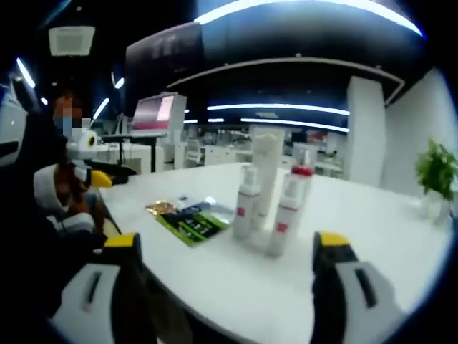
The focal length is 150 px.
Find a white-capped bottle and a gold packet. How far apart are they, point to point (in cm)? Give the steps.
White-capped bottle: at (250, 185), depth ≈ 22.1 cm
Gold packet: at (161, 207), depth ≈ 31.9 cm
Gap in the image plane ≈ 20.0 cm
Depth gap = 31.9 - 22.1 = 9.8 cm
Total distance = √(gap in the image plane² + depth gap²) = √(20.0² + 9.8²) = 22.3 cm
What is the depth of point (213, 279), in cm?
14.7
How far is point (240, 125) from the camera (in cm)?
516.8
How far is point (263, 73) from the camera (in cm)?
306.5
